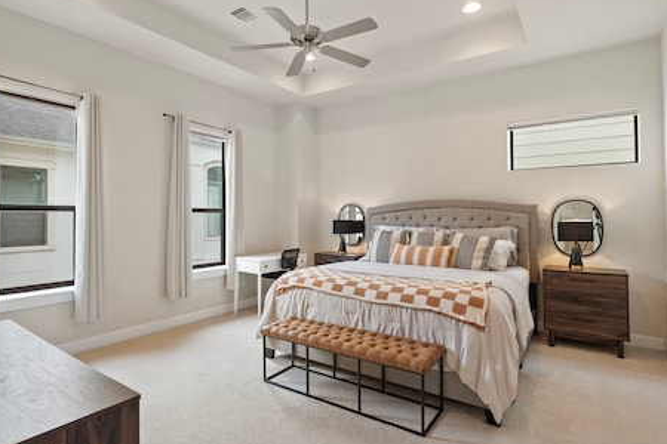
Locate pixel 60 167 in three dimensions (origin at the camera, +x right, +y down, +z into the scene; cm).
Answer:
(-253, -50, 351)

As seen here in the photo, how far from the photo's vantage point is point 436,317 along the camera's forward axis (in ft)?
8.36

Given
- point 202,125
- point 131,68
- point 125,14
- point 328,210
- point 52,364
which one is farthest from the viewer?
point 328,210

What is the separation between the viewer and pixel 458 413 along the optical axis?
99.4 inches

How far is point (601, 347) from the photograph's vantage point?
3.79m

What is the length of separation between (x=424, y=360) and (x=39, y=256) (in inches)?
134

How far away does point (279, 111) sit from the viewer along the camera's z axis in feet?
18.8

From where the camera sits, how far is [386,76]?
464cm

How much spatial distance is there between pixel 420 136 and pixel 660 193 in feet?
8.06

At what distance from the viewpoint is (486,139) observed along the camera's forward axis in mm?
4603

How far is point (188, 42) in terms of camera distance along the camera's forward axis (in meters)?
3.74

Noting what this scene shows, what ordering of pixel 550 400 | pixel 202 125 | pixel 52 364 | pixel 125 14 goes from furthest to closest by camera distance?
1. pixel 202 125
2. pixel 125 14
3. pixel 550 400
4. pixel 52 364

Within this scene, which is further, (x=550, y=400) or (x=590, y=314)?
(x=590, y=314)

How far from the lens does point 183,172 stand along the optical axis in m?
4.24

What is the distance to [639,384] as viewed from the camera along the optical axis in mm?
3003

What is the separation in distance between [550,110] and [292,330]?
3.58 metres

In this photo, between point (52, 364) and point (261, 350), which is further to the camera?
point (261, 350)

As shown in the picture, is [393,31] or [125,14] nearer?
[125,14]

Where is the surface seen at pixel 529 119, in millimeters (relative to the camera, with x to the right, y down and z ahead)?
(2130, -1122, 4371)

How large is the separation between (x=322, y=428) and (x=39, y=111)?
138 inches

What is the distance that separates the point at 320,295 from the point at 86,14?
2.97m

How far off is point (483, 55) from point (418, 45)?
75 cm

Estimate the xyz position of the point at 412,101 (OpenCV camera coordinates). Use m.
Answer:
(1.01, -1.56, 5.10)
